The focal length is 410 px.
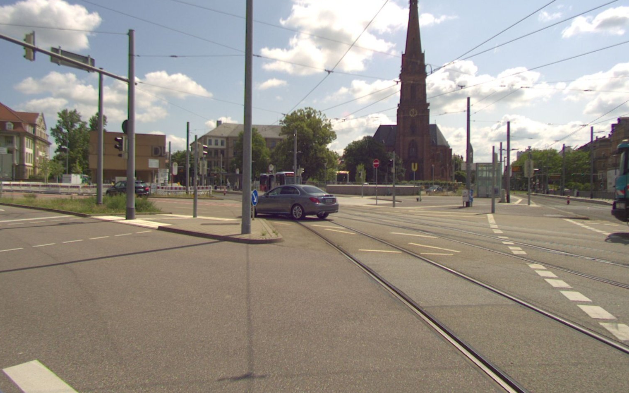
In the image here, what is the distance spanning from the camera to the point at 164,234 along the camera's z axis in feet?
39.7

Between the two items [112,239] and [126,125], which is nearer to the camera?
[112,239]

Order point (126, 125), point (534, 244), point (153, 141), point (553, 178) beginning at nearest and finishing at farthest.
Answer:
point (534, 244), point (126, 125), point (153, 141), point (553, 178)

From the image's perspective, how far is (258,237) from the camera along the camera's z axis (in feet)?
34.3

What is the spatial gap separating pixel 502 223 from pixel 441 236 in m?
5.95

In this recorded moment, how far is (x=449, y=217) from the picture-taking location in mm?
20062

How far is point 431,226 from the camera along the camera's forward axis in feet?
48.8

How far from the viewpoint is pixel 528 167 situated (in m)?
34.6

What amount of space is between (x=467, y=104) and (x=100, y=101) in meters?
23.8

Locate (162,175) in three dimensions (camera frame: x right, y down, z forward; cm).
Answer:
(-1709, -235, 4623)

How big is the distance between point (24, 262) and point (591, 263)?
10864 mm

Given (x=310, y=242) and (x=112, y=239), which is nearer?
(x=310, y=242)

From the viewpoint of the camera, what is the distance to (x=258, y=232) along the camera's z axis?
11399mm

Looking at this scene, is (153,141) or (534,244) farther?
(153,141)

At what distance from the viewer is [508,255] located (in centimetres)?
873

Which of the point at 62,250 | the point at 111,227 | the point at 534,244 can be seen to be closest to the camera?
the point at 62,250

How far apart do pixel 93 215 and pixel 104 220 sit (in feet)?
6.37

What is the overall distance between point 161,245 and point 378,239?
216 inches

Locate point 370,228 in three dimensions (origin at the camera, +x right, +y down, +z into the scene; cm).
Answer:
(190, 105, 1411)

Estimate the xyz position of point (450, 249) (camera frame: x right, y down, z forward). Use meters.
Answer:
(3.05, 1.15, 9.36)

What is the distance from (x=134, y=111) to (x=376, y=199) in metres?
38.2

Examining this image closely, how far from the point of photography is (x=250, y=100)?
35.6 feet

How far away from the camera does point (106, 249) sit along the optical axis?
382 inches
